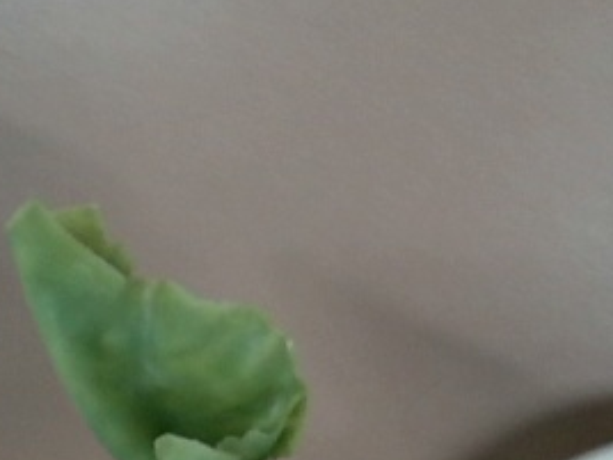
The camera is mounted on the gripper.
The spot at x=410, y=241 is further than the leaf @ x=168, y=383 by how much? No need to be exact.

14 cm

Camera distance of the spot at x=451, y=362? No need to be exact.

30 cm

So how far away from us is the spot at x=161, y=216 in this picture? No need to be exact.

30 cm

